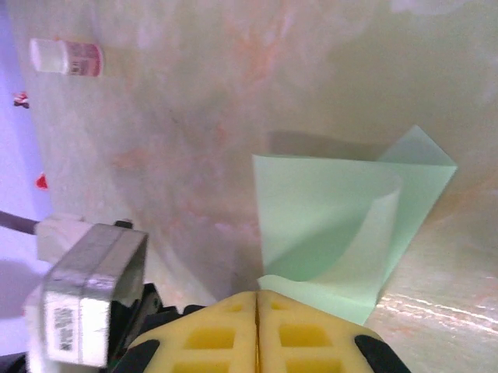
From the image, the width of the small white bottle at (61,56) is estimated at 3 cm.
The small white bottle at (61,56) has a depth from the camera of 25 cm.
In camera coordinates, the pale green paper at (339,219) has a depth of 13 cm.
